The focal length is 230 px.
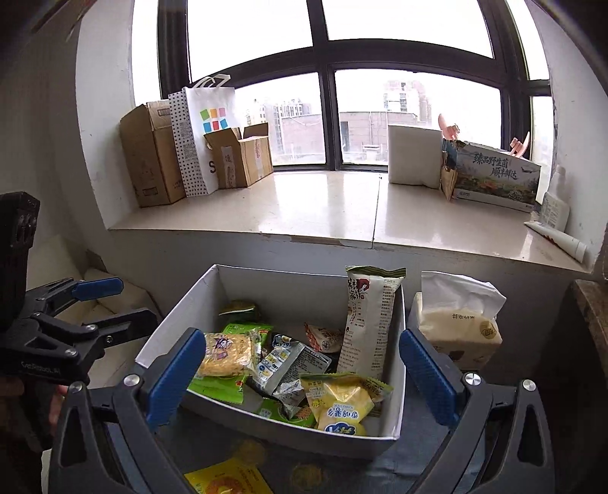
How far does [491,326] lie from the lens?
0.23 meters

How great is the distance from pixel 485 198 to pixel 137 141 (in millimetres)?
1137

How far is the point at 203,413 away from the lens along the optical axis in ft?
0.78

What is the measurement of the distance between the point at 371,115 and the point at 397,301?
749 millimetres

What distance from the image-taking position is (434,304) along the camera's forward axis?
0.900ft

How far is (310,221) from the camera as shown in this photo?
1.473 ft

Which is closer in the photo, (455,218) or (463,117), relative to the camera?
(455,218)

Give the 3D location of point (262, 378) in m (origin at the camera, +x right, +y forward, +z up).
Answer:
(-0.045, 0.257, -0.140)

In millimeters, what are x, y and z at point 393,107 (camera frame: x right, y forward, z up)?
(340, 659, 566)

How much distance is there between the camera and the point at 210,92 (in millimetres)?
636

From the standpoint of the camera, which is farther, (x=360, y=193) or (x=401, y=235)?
(x=360, y=193)

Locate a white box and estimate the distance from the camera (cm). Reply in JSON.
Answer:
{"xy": [304, 292], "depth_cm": 33.6}

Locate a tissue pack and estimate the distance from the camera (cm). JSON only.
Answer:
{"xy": [460, 323], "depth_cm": 25.4}

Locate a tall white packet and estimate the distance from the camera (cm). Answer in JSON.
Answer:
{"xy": [367, 323], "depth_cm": 25.4}

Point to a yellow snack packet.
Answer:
(228, 478)

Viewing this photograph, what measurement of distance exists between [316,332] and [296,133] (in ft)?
2.65

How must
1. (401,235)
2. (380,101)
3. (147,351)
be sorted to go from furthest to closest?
1. (380,101)
2. (401,235)
3. (147,351)

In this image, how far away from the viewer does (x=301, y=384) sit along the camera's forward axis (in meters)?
0.24

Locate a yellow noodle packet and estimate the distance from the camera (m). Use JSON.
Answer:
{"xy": [226, 353], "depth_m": 0.257}

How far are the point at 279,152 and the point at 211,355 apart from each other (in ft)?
2.85

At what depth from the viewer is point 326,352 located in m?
0.29

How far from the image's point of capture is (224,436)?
23.6 cm
